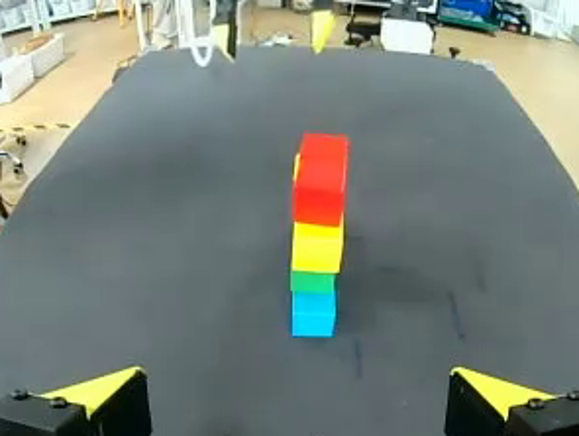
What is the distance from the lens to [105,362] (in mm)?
282

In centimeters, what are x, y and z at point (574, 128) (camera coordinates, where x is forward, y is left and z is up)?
(208.8, -174.5, 57.2)

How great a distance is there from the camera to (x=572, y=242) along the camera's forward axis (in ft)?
1.185

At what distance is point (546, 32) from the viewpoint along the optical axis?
138.81 inches

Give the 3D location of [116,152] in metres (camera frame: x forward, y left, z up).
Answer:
(0.491, 0.219, 0.084)

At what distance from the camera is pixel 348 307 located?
319 mm

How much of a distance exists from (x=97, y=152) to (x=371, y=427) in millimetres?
451

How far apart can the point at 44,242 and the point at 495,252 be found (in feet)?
1.475

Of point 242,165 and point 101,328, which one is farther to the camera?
point 242,165

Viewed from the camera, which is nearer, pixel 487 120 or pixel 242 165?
pixel 242 165

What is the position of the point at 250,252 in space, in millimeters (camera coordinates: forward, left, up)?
(365, 35, -30)

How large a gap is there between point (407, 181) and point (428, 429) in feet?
0.885

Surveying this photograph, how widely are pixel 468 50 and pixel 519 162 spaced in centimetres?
304.8

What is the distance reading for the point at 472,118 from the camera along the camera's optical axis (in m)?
0.550

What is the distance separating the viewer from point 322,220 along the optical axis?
255 millimetres

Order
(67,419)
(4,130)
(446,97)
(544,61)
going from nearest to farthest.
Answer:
(67,419), (446,97), (4,130), (544,61)

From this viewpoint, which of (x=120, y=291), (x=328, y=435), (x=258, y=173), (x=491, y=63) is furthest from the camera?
(x=491, y=63)

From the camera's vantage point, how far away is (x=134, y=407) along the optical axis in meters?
0.092

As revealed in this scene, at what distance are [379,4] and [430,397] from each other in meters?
3.716

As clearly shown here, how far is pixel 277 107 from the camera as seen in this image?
56.4cm

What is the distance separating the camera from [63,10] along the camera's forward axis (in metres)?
3.734

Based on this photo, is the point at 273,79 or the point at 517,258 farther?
the point at 273,79

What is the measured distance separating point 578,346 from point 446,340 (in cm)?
12.2
